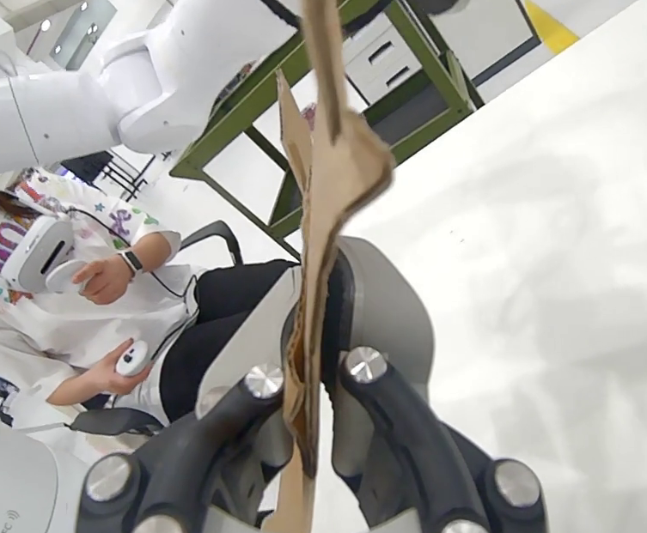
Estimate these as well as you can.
[request] what depth is the spot at [477, 20] at
Use m.
[reply] Approximately 1.263 m.
[request] The spot at [265, 458] or the spot at [607, 171], farther from camera?
[reply] The spot at [607, 171].
[request] How far does the camera sit from the spot at [360, 519], in m?
[reply] Approximately 0.345 m.
[request] At what distance from the camera does the spot at [581, 15] appear, in m?
[reply] Approximately 1.334 m.
